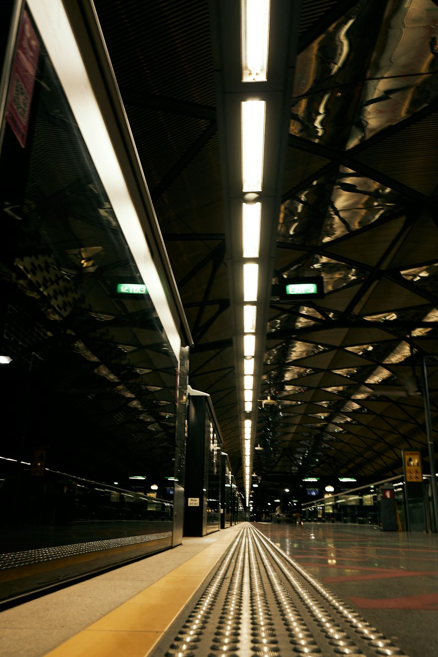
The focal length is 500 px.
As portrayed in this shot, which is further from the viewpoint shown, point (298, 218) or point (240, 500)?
point (240, 500)

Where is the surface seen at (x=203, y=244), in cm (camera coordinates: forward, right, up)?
(1381, -42, 232)

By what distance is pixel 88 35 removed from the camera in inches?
131

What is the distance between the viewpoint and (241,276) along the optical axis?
37.8 feet

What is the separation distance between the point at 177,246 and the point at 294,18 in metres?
8.69

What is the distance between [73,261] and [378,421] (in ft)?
123

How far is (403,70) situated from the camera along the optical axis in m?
8.97

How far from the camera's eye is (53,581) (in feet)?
9.74

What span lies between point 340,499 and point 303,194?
98.2 feet

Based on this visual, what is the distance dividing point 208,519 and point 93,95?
50.8ft

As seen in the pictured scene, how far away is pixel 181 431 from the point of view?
29.8 ft

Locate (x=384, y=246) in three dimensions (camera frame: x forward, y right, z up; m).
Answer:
(14.74, 4.90, 2.43)

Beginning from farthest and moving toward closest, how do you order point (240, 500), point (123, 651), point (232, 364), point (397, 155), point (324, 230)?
point (240, 500) > point (232, 364) > point (324, 230) > point (397, 155) > point (123, 651)

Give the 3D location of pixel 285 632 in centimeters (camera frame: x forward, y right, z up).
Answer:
(196, 27, -123)

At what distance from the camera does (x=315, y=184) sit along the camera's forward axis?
1166 cm

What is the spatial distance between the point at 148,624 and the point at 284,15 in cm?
553

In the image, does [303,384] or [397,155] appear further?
[303,384]

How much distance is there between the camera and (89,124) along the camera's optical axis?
3.49 metres

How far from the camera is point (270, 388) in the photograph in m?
29.7

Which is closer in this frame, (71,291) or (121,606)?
(121,606)

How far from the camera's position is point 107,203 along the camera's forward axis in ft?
13.4

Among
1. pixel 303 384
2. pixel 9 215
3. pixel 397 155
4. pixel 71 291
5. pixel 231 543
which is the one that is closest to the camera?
pixel 9 215

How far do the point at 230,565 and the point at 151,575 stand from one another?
45.6 inches
